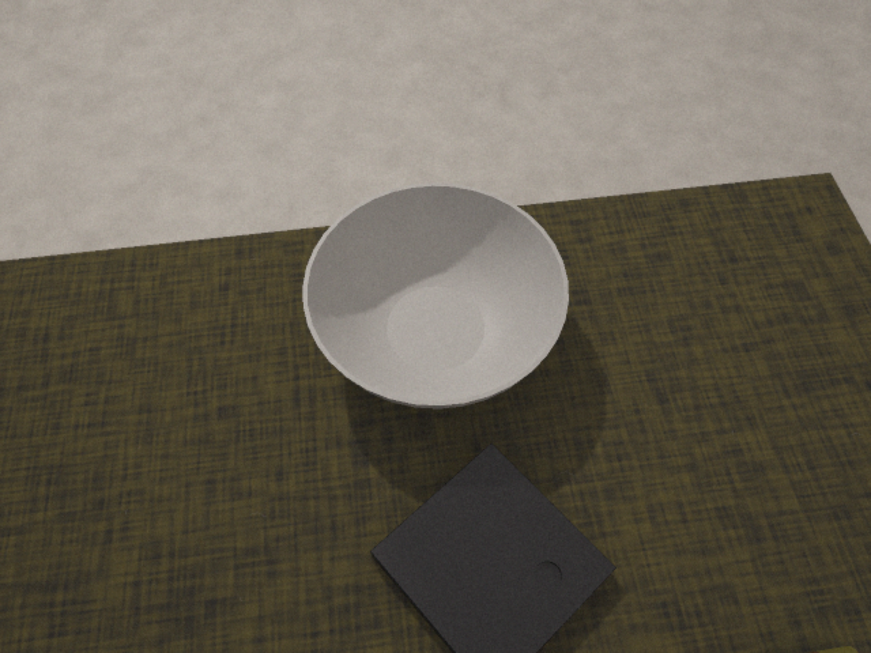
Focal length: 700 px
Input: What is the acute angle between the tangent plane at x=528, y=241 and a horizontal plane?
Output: 69 degrees.
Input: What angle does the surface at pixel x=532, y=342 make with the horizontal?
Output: 57 degrees.
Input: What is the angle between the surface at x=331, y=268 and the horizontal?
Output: 65 degrees.
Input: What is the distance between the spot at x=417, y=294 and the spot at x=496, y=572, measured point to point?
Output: 8.3 in.
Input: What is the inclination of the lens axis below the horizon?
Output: 60 degrees.
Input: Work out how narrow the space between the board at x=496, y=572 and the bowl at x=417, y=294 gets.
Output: 1.2 in.
